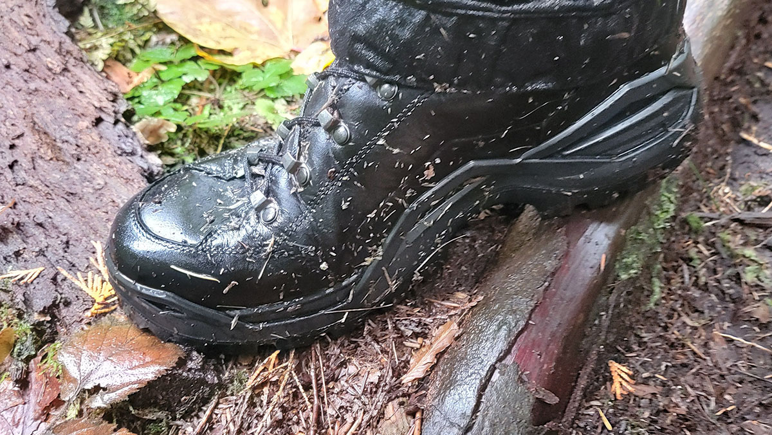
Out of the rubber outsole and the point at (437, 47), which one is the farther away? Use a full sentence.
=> Checking the rubber outsole against the point at (437, 47), the farther from the camera turns out to be the rubber outsole.
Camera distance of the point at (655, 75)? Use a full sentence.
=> The camera is separated from the point at (655, 75) by 311 mm.
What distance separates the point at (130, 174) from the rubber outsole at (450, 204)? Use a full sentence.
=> Taking depth into account, the point at (130, 174) and the rubber outsole at (450, 204) are 213 mm apart.
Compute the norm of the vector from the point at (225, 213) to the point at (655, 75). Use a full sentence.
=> The 3D distance between the point at (225, 213) and the point at (655, 75) comes to 209 mm.
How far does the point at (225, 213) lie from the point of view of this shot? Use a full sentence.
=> In camera coordinates, the point at (225, 213) has a depth of 325 mm.
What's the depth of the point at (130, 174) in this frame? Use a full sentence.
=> The range from the camera to the point at (130, 174) is 423 mm.
